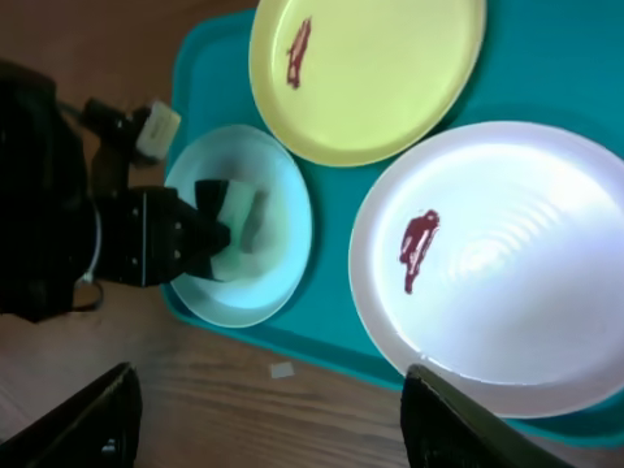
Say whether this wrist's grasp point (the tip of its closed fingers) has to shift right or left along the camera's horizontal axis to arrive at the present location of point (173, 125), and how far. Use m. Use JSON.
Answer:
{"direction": "left", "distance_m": 0.090}

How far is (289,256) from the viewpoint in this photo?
0.377 meters

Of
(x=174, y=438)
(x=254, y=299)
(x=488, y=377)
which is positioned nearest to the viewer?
(x=488, y=377)

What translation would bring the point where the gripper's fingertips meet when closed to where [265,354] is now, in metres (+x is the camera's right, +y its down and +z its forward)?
(-0.034, 0.078, 0.300)

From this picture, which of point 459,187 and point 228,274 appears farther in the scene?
point 228,274

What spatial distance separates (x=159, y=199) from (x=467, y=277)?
0.221 m

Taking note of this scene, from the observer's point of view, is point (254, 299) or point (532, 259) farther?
point (254, 299)

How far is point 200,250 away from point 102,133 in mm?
112

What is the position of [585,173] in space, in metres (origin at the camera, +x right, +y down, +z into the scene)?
(0.160, -0.036, 0.264)

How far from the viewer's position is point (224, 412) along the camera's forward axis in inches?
16.50

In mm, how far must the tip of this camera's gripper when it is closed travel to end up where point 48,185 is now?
191

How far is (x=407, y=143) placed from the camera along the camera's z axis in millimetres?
306

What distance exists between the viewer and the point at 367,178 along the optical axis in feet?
1.124

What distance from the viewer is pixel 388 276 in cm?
33.0

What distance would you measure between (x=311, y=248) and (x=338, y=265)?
2.7cm

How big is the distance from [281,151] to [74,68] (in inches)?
15.76

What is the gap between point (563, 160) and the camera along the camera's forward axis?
0.881 ft

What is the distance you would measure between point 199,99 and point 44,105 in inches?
9.78

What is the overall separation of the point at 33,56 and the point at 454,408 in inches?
30.92

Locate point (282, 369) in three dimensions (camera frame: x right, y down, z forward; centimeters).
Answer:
(-2.7, 12.4, 38.4)

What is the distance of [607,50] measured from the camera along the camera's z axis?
0.268 meters

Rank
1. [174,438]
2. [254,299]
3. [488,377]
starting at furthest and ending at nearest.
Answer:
[174,438], [254,299], [488,377]

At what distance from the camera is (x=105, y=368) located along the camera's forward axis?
0.520 meters

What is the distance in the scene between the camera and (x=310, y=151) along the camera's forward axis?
0.350 m

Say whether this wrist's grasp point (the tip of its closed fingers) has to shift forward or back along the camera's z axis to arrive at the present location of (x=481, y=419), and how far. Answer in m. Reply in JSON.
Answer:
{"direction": "back", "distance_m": 0.024}

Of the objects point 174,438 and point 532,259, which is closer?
point 532,259

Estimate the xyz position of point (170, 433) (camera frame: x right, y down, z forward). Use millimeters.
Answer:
(-159, 224, 459)
